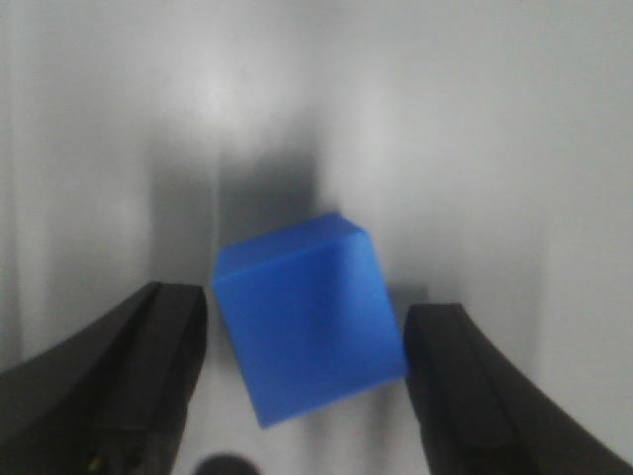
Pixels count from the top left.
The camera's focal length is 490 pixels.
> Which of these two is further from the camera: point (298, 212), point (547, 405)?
Point (298, 212).
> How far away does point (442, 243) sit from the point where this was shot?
15 cm.
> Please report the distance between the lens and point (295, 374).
10 cm.
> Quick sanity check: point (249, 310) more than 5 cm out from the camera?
Yep.
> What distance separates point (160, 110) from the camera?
13 cm.
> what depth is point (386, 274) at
15 cm.
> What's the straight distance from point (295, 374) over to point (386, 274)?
6 cm.
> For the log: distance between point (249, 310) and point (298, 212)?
5 cm.
